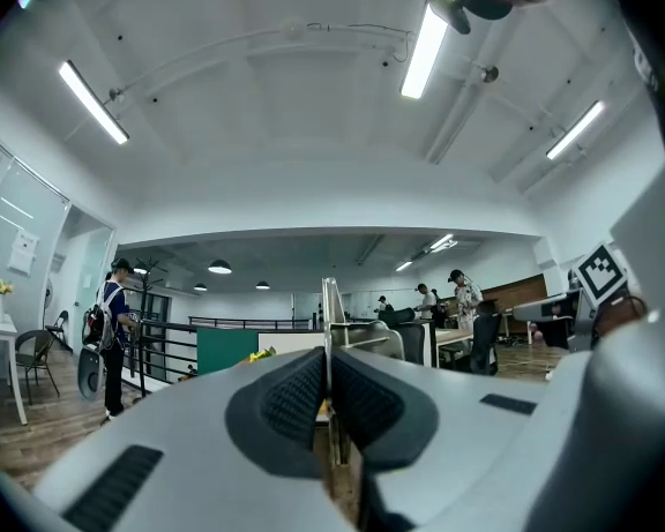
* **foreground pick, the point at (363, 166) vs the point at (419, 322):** the point at (419, 322)
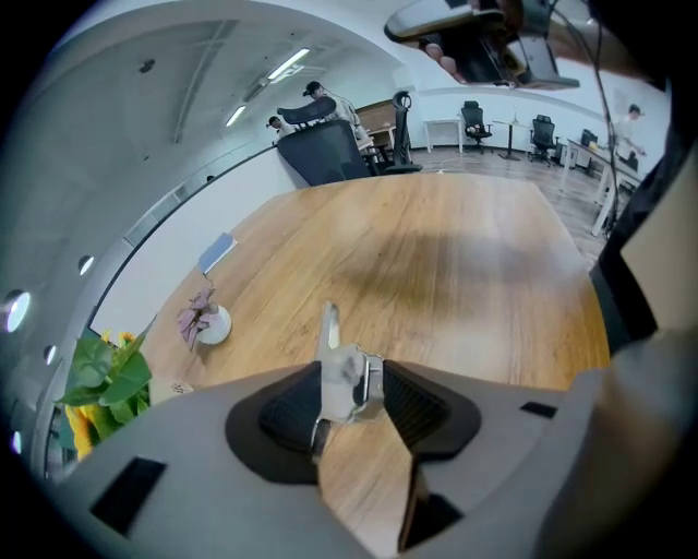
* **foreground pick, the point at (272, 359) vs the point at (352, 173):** the point at (272, 359)
